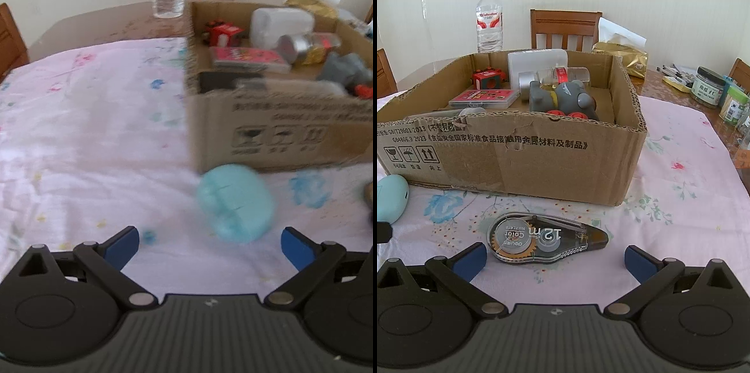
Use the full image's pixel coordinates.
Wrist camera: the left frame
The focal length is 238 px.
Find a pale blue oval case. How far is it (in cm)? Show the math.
Location: (234, 203)
Edge pixels: (217, 167), (257, 238)
Apparent size = sqrt((257 - 217)^2 + (238 - 167)^2) = 81 px
True size: about 5.6 cm
Distance from the camera = focal length * true size / apparent size = 238 * 5.6 / 81 = 16.5 cm
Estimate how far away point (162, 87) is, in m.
0.247
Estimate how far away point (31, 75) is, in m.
0.269
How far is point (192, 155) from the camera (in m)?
0.168
